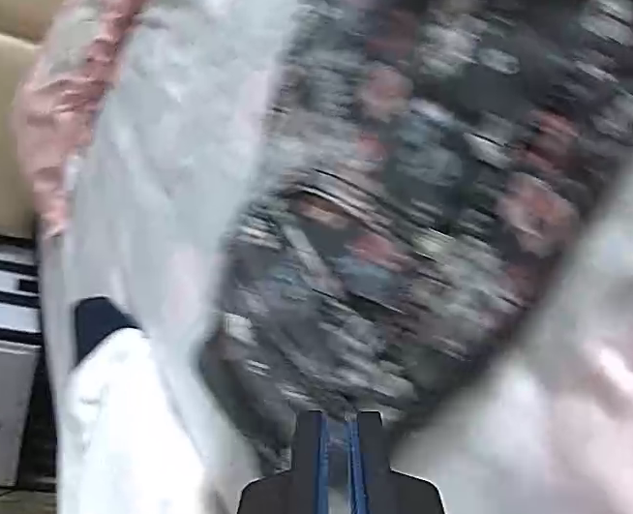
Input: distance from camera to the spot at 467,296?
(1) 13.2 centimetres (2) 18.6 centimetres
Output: 2
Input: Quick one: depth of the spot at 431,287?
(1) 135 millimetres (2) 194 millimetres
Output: 2
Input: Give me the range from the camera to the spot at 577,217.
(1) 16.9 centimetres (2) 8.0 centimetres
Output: 1
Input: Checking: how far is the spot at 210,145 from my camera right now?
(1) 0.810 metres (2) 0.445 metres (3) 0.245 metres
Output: 2
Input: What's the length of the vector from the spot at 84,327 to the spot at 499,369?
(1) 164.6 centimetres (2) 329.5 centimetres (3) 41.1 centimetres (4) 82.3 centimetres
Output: 3
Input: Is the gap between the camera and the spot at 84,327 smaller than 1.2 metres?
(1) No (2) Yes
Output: 2
